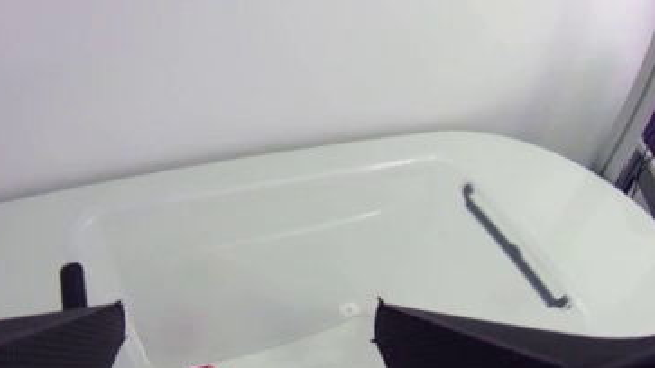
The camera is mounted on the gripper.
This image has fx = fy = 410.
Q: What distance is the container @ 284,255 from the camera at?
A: 11 inches.
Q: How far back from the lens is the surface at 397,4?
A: 21 inches.
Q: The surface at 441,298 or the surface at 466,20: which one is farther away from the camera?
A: The surface at 466,20.
